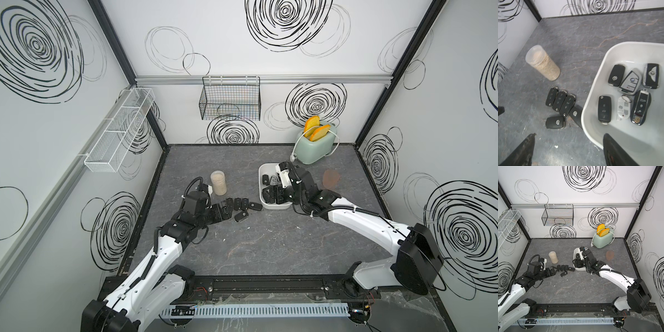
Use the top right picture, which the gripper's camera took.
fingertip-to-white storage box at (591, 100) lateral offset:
right 0.055 m
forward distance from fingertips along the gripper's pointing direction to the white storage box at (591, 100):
0.128 m
